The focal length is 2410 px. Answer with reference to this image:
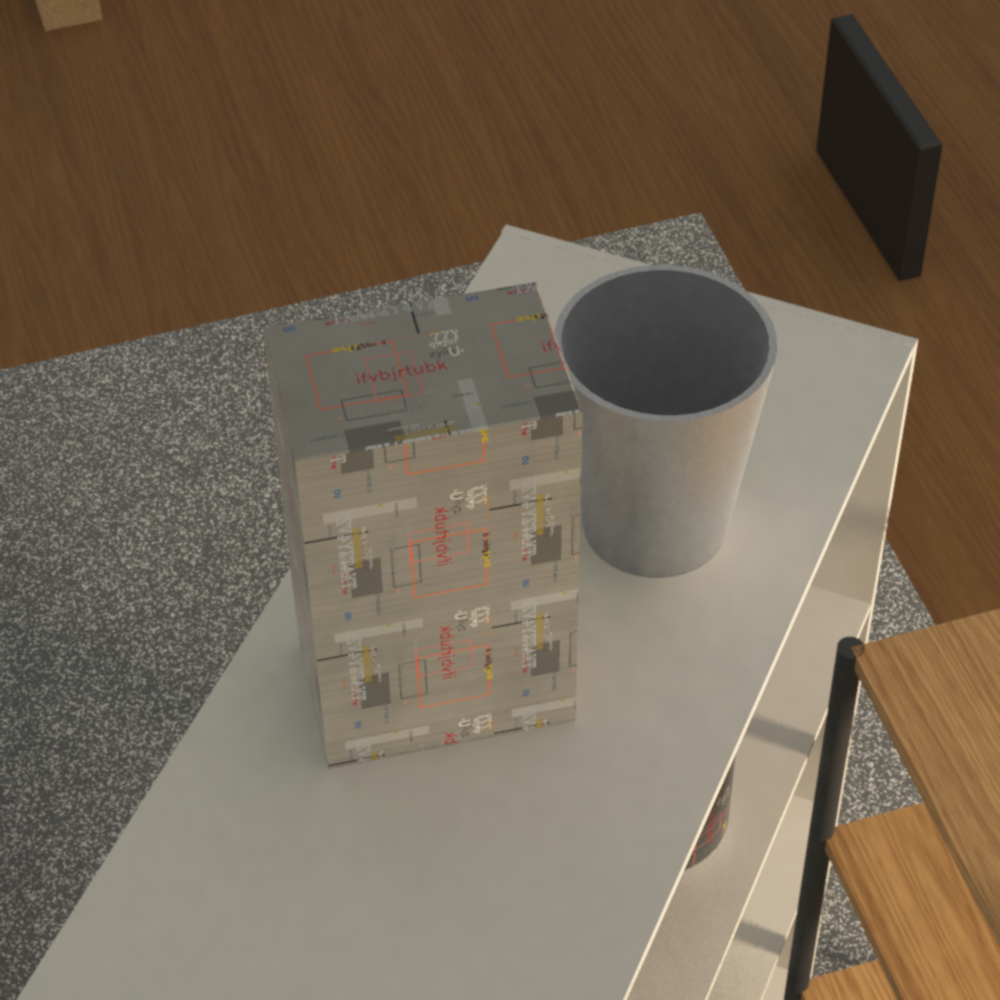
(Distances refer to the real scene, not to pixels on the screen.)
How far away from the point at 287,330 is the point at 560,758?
205 millimetres

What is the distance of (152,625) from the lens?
1.656 m

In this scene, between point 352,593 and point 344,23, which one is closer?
point 352,593

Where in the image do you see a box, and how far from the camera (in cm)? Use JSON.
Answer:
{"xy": [431, 519], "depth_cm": 82.1}

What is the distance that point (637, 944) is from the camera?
0.861 meters

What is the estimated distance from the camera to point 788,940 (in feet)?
4.728

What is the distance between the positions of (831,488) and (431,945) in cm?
27.3

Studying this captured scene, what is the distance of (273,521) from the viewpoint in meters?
1.718

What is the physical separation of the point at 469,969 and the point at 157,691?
2.606ft

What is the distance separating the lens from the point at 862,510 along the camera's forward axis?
3.772ft

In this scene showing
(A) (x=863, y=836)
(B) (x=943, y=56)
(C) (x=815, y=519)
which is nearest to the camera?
(C) (x=815, y=519)

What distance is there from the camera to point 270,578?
1683mm

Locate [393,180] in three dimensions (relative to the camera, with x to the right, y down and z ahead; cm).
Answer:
(-14.3, -42.8, 322.2)

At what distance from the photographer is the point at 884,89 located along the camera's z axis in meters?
2.985

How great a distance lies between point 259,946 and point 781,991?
0.660m

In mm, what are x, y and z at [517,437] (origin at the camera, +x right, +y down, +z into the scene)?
(6, -21, 801)

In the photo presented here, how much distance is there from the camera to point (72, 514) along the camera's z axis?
1724 mm

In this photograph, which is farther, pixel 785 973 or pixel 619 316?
pixel 785 973
